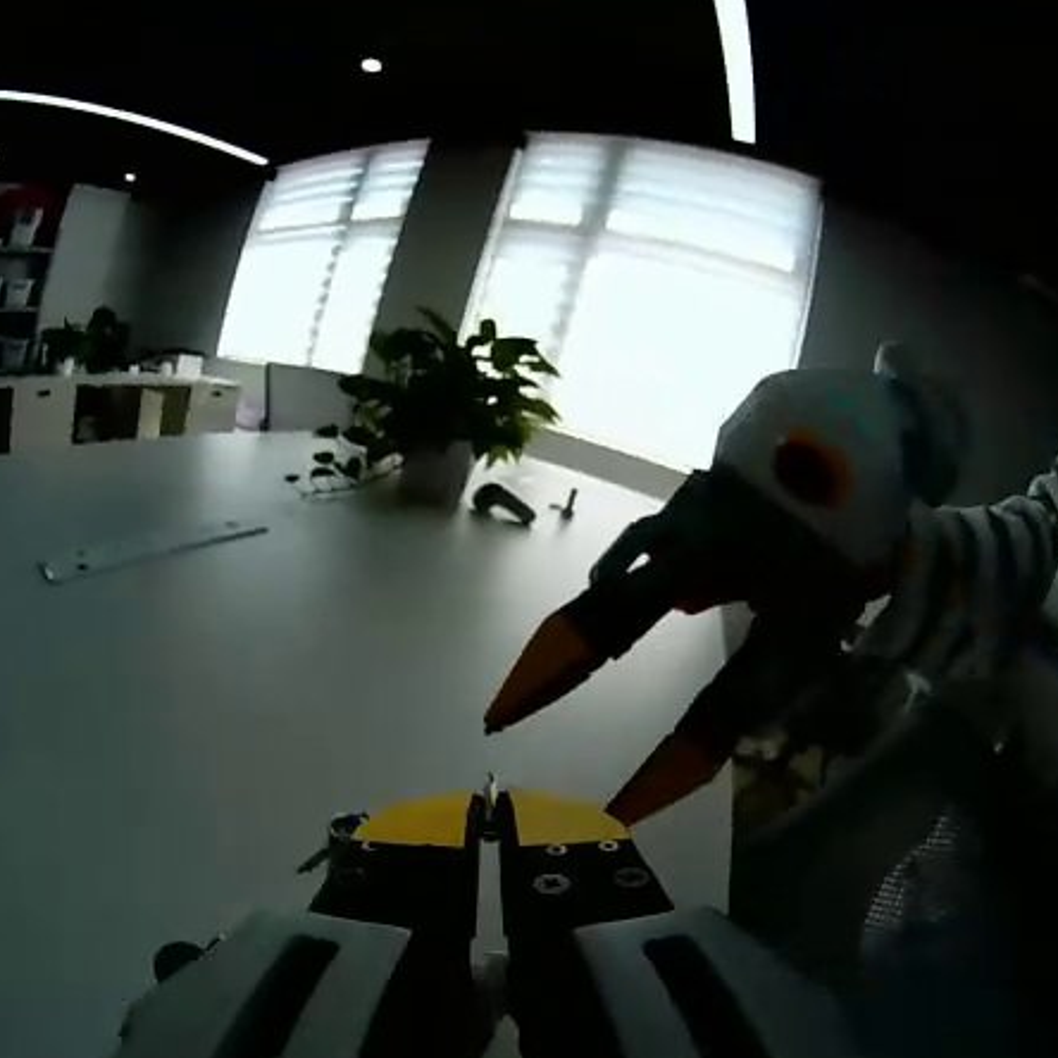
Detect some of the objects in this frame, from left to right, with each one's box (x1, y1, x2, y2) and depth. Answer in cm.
1. green potted plant: [310, 307, 558, 505]; 87.3 cm
2. small black object: [472, 481, 536, 527]; 96.1 cm

